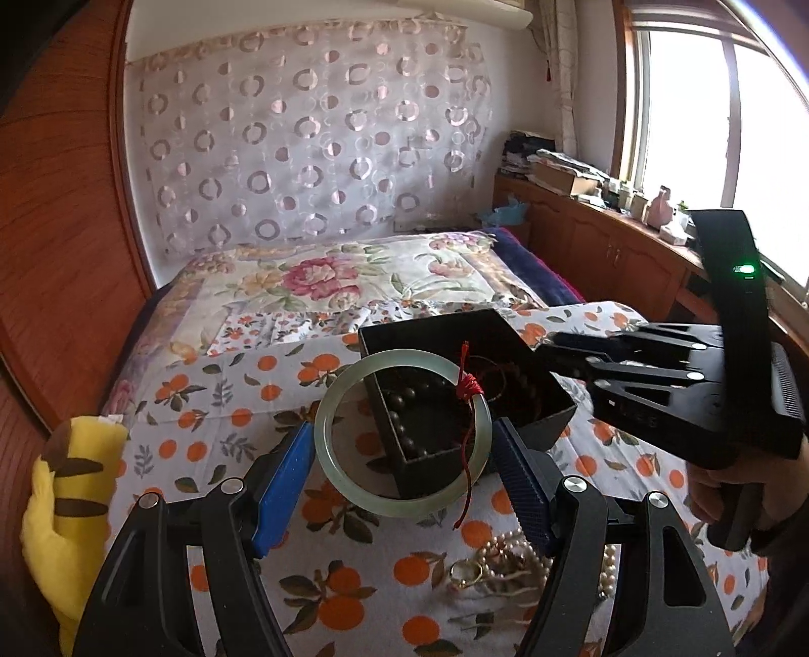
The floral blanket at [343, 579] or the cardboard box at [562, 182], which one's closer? the floral blanket
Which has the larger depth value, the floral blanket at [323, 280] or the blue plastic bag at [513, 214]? the blue plastic bag
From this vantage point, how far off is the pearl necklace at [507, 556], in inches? 6.1 inches
